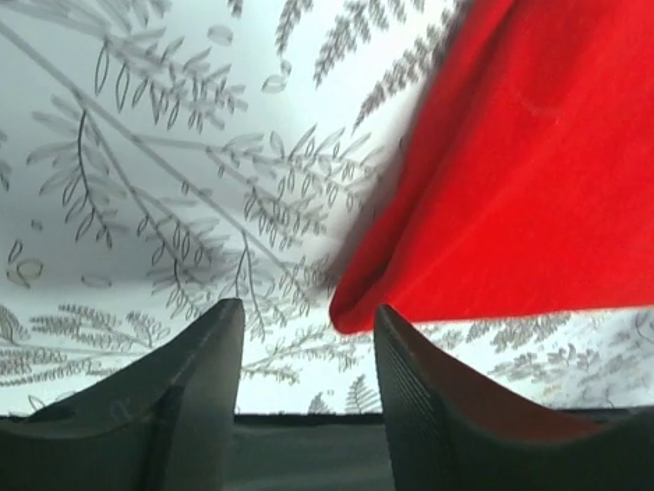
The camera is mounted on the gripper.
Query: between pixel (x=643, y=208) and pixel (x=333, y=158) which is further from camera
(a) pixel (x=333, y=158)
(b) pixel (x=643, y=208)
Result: (b)
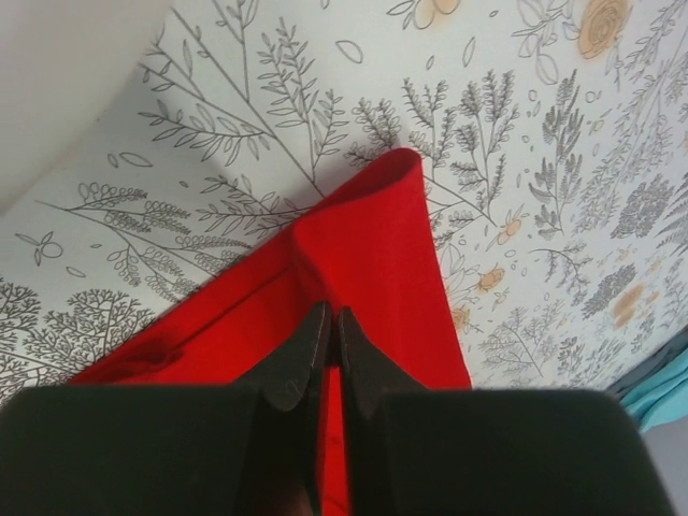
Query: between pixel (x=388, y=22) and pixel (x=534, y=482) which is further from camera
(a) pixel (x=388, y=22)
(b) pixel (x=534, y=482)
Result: (a)
